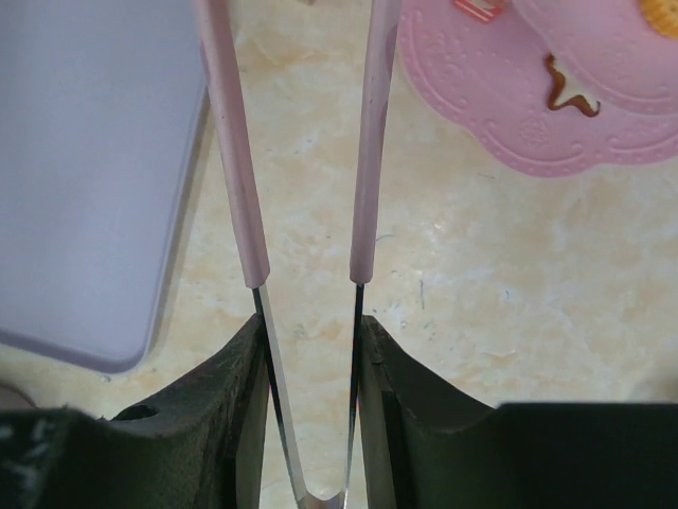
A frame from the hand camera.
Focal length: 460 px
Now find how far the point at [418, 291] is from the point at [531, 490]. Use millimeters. Approximately 330 mm
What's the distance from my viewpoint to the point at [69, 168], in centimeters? Approximately 32.9 cm
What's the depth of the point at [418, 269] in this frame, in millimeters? Approximately 352 mm
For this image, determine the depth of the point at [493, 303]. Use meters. Approximately 0.360 m
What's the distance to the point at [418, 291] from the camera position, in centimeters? Approximately 35.7 cm
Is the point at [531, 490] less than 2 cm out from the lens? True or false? False
